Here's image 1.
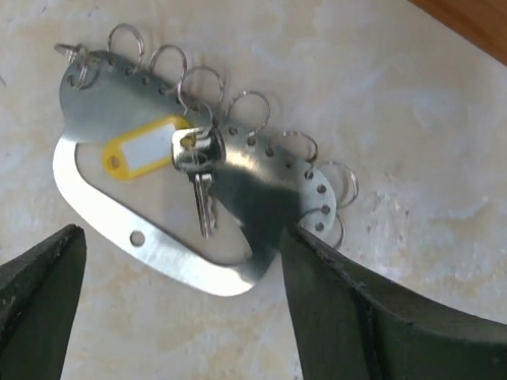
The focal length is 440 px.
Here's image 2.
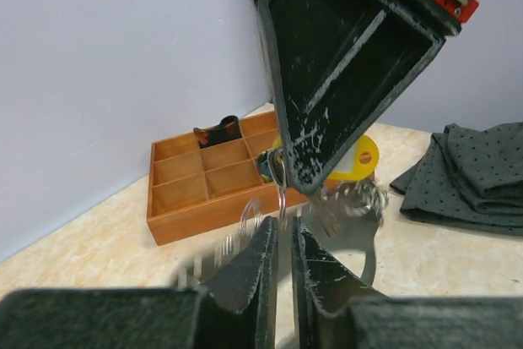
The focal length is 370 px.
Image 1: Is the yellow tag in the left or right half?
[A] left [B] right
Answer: A
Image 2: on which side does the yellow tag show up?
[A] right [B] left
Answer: A
